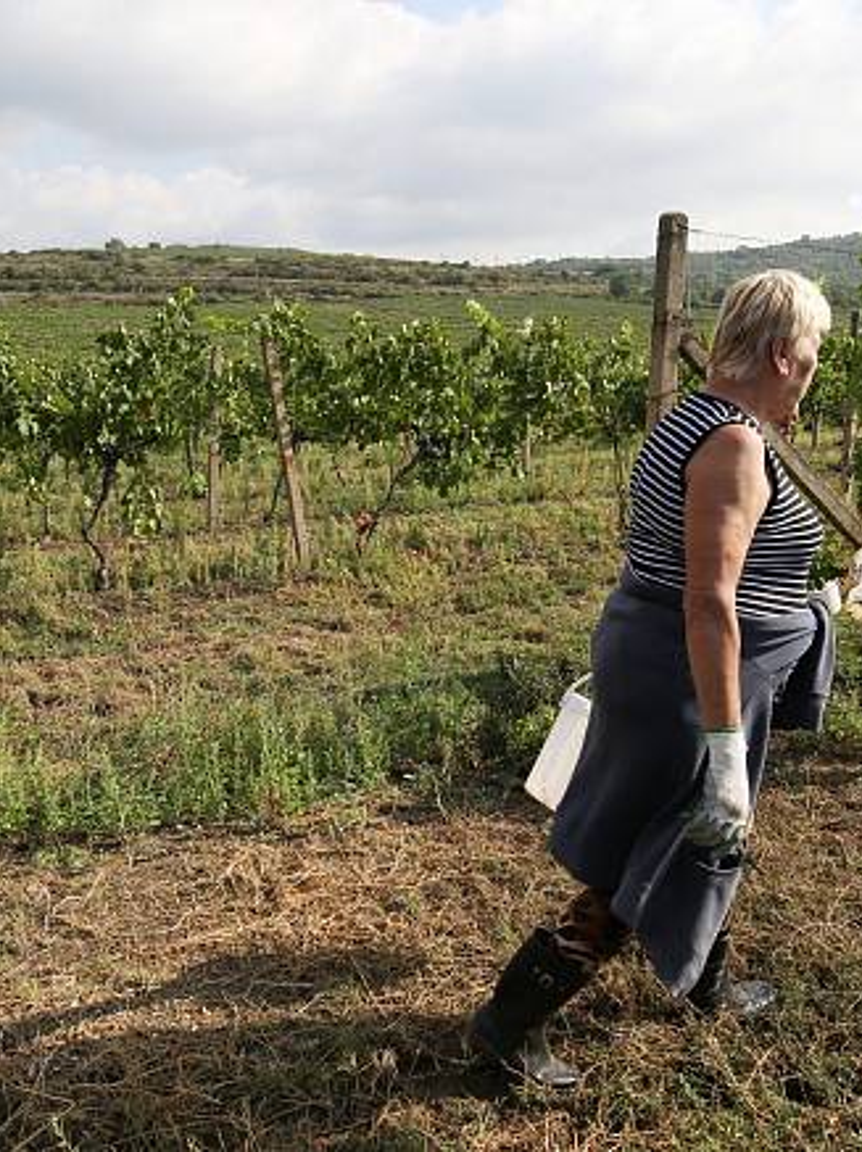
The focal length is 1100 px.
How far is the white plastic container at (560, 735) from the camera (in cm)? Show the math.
Opposite edges: (589, 676), (534, 801)
Physical size ≈ 39.3 cm
Size in pixels = sqrt((589 - 534)^2 + (801 - 676)^2) = 137 px
Depth = focal length * physical size / size in pixels = 1100 * 39.3 / 137 = 315.5 cm
